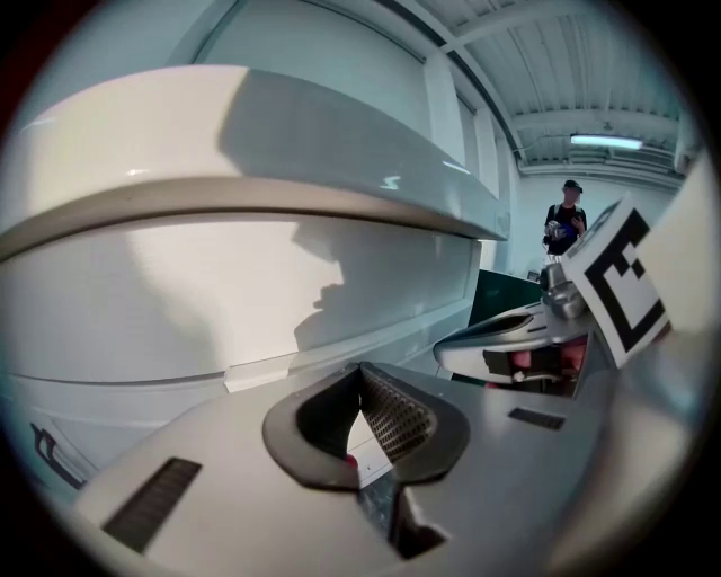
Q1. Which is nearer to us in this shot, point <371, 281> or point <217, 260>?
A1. point <217, 260>

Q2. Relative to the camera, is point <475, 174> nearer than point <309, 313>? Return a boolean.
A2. False

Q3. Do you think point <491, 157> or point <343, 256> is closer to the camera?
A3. point <343, 256>

